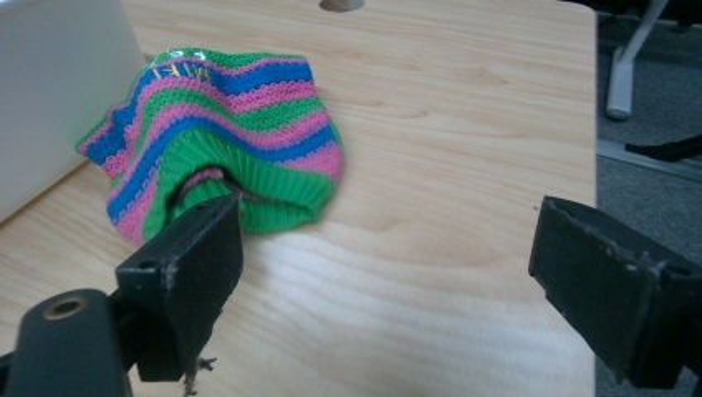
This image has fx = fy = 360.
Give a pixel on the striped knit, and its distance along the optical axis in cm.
<224, 131>, 18.3 centimeters
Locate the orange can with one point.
I can't answer that: there isn't an orange can in the photo.
